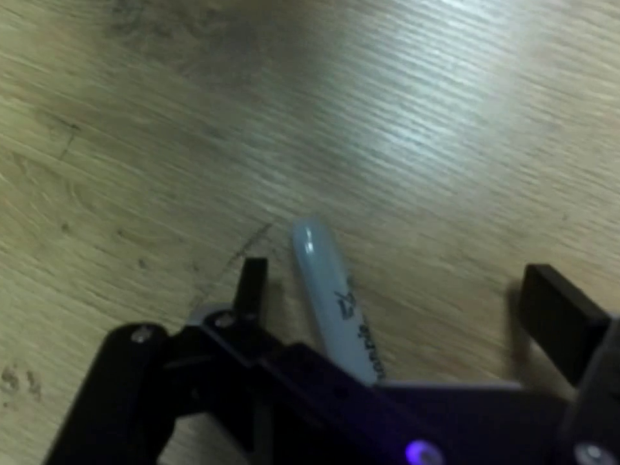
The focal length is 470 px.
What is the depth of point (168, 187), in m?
0.182
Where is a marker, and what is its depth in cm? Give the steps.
Location: (335, 299)
Edges: (311, 310), (353, 295)
Span in the image = sqrt((353 - 311)**2 + (310 - 295)**2) = 45 px
Actual span ~ 1.5 cm
Depth = focal length * actual span / span in the image = 470 * 1.5 / 45 = 15.7 cm
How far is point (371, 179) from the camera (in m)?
0.175
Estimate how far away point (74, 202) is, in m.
0.186
